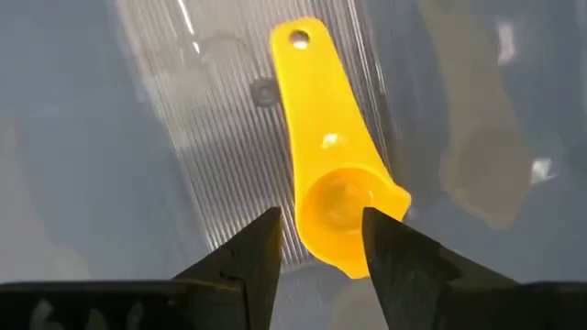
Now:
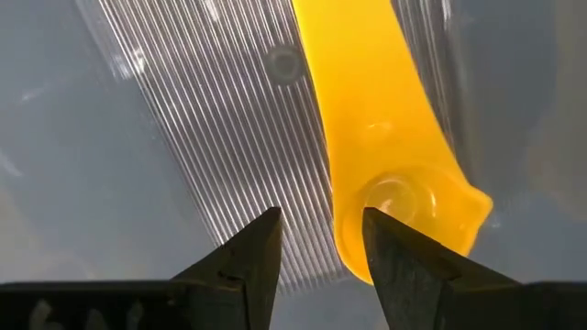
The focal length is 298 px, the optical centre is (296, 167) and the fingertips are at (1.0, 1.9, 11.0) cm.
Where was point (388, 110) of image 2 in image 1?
[336, 125]
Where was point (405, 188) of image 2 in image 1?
[350, 185]
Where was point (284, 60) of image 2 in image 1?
[264, 89]
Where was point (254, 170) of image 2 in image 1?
[242, 186]
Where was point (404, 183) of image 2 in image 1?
[349, 182]
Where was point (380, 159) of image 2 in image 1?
[329, 162]
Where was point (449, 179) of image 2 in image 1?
[380, 179]
